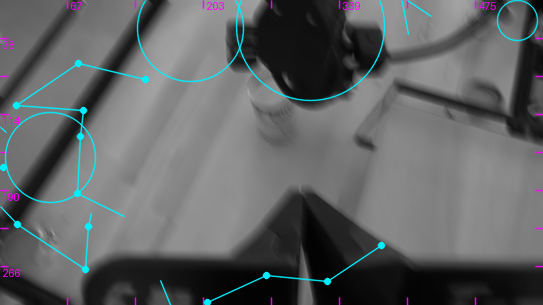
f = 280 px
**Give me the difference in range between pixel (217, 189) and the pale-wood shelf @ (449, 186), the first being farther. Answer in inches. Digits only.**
6.2

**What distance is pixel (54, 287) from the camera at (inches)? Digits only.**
16.6

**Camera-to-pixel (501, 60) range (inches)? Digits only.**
20.8

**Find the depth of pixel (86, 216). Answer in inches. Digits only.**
17.9

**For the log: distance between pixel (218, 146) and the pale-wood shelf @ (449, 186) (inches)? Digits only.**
13.8

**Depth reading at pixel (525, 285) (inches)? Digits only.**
1.4

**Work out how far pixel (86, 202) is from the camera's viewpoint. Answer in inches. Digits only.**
18.2

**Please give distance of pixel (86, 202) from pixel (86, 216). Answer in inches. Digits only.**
1.0

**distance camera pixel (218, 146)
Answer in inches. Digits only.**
19.2

